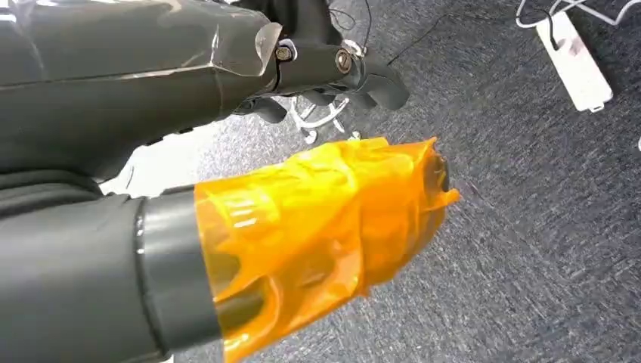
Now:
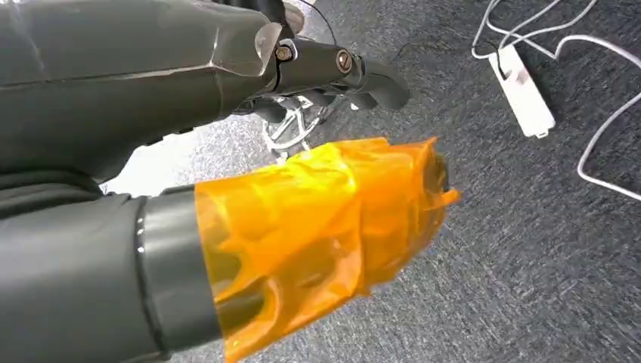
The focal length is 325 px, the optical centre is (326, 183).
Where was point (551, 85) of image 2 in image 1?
[608, 55]
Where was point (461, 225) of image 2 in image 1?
[504, 204]
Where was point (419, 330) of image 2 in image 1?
[460, 308]
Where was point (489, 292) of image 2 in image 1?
[535, 271]
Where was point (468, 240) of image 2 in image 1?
[512, 219]
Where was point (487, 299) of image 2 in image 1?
[534, 278]
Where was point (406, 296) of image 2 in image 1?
[446, 275]
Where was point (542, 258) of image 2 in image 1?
[595, 237]
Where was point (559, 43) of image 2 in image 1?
[623, 7]
